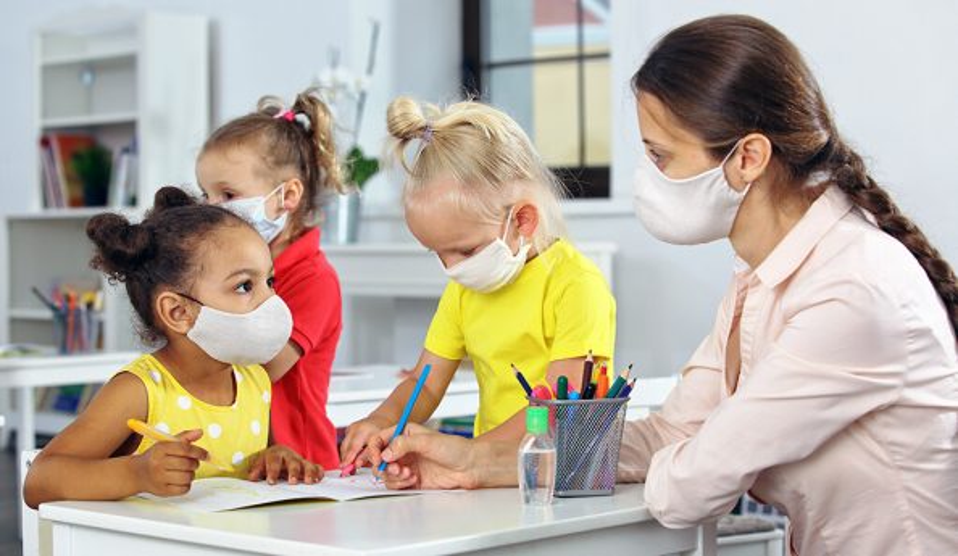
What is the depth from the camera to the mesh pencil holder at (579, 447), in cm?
166.9
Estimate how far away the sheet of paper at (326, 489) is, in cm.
169.5
